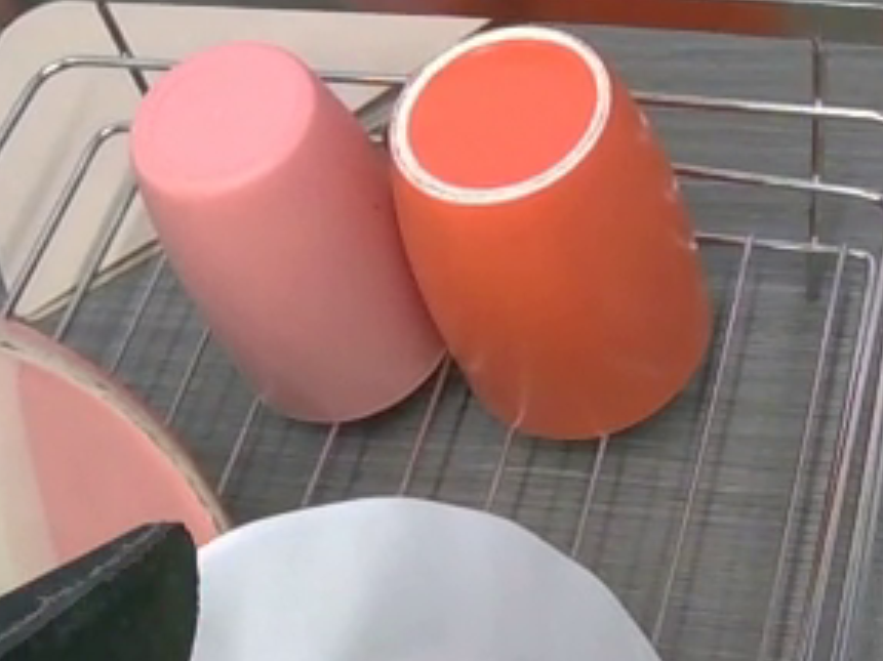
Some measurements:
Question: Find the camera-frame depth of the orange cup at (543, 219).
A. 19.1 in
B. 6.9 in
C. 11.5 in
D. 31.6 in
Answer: C. 11.5 in

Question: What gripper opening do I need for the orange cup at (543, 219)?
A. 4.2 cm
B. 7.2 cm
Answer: B. 7.2 cm

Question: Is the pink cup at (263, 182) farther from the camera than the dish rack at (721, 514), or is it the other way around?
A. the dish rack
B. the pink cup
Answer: A. the dish rack

